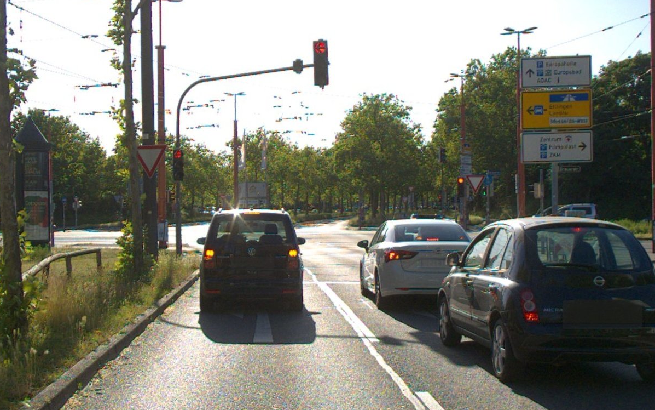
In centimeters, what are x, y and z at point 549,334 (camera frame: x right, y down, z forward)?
(201, 112, 819)

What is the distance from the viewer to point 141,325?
11.4 metres

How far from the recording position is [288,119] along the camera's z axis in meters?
36.6

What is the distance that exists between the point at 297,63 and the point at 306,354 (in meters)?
14.3

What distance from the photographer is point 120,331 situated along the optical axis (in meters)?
10.5

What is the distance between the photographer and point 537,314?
27.1ft

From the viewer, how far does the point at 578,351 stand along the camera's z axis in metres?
8.09

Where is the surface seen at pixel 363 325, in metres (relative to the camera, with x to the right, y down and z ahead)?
(0.51, 1.62, 12.59)

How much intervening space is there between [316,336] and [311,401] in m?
4.07

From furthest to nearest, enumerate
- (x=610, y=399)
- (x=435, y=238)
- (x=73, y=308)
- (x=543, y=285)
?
(x=435, y=238) → (x=73, y=308) → (x=543, y=285) → (x=610, y=399)

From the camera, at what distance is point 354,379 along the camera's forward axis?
8404mm

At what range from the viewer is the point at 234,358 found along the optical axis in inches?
369

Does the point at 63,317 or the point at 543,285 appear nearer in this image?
the point at 543,285

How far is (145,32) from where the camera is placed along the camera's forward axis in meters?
20.4

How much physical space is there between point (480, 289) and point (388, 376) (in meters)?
1.57

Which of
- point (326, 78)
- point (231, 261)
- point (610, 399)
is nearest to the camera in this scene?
point (610, 399)

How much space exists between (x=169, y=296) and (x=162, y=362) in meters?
6.38

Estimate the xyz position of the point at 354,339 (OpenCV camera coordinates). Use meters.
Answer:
(0.33, 1.62, 11.19)

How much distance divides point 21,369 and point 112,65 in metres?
11.4

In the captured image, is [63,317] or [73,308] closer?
[63,317]

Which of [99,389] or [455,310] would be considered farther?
[455,310]

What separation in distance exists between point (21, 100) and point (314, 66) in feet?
47.5

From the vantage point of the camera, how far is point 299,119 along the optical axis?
37084 mm
